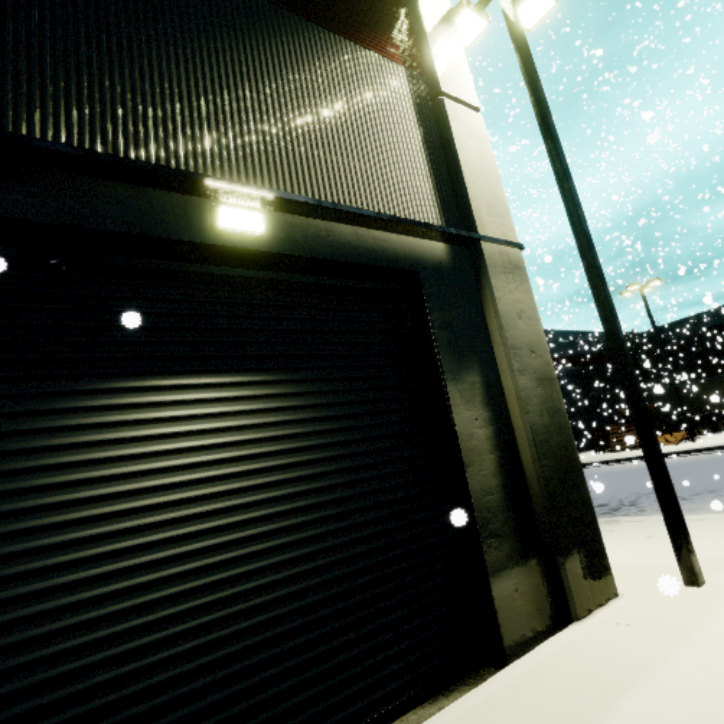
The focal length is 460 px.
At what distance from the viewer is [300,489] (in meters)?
4.51

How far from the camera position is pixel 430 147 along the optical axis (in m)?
6.64

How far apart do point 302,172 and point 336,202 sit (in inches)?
19.7

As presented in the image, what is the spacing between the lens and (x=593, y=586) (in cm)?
553

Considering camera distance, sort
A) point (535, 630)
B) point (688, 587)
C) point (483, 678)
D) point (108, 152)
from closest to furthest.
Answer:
1. point (108, 152)
2. point (483, 678)
3. point (535, 630)
4. point (688, 587)

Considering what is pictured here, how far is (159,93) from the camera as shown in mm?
4494

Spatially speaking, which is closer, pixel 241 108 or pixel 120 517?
pixel 120 517

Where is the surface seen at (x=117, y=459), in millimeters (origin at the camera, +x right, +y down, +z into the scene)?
(-1895, 751, 3802)

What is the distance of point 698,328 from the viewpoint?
4516 cm

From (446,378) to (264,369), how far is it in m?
2.14

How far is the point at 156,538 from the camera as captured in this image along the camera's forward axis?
12.4 feet

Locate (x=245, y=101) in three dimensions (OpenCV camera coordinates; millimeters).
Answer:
(-1259, -2858, 5030)

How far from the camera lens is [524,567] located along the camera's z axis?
209 inches

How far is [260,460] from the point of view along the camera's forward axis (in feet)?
14.4

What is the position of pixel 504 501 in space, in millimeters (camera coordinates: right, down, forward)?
(1691, 1636, 5424)

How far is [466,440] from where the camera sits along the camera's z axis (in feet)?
17.6

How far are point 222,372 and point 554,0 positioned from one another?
9059 millimetres

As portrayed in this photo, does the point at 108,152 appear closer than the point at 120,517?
No

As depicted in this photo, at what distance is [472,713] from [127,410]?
12.5 ft

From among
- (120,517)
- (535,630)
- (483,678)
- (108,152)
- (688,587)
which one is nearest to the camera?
(120,517)

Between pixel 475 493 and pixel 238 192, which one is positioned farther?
pixel 475 493

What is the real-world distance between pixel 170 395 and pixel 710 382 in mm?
38685

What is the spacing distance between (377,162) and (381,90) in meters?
1.35
